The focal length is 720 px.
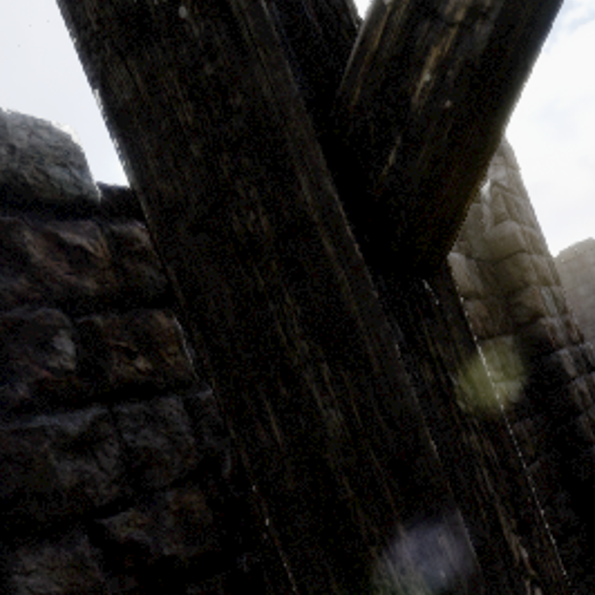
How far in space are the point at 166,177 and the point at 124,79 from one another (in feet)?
0.44

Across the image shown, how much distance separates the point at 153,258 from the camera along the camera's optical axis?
3.74 metres

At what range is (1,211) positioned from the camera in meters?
3.24

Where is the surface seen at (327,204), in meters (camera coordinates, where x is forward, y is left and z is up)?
(0.90, -0.04, 0.10)

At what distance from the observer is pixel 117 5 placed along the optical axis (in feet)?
3.52

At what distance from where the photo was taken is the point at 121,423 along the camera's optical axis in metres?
3.20

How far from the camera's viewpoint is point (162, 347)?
11.6 feet

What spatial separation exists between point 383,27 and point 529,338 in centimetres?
681

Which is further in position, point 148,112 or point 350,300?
point 148,112

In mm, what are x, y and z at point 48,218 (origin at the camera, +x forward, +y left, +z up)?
(3389, 975, 280)

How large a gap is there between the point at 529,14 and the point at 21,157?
2731mm

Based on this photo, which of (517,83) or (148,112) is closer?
(517,83)

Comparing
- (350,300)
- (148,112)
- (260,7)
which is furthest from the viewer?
(148,112)

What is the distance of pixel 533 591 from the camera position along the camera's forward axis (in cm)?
87

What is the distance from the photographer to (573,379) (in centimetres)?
719

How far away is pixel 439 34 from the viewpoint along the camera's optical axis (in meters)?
0.87

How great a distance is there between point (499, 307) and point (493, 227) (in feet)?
2.90

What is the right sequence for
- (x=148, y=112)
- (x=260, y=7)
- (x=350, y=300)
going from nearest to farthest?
(x=350, y=300) < (x=260, y=7) < (x=148, y=112)

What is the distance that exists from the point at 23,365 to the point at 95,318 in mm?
415

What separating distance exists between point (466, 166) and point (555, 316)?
7142 mm

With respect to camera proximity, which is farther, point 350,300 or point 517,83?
point 517,83

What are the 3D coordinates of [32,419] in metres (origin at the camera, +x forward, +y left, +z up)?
(2.93, 0.96, -0.48)

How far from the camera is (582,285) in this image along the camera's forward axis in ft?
71.5
